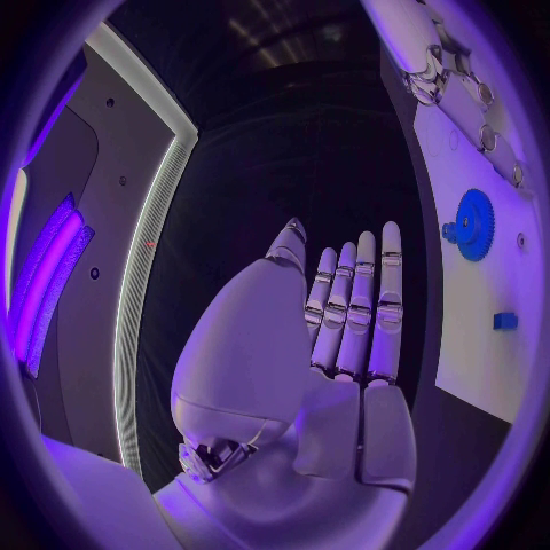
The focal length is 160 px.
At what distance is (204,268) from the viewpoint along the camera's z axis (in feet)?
2.450

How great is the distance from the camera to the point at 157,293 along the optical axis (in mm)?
850

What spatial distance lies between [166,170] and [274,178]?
1022 mm

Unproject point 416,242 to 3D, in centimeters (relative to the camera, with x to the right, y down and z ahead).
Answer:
(52.2, -10.0, 44.0)

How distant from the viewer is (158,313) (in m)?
0.801

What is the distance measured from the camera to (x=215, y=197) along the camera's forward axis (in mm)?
862

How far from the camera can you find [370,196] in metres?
0.548

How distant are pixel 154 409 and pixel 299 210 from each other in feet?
4.044

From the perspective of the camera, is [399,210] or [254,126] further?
[254,126]

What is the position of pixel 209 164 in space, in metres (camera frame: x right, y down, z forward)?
(-0.514, -0.675, 1.007)

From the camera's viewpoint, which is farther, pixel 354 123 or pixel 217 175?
pixel 217 175

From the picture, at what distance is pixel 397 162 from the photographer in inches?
20.88

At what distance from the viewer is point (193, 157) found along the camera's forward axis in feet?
3.821

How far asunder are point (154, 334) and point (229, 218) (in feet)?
2.462

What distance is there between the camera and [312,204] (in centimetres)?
63.3

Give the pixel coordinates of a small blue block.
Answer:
(504, 322)

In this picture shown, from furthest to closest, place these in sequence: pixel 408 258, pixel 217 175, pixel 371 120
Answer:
pixel 217 175 > pixel 371 120 > pixel 408 258

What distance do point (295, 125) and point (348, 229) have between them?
67.9cm
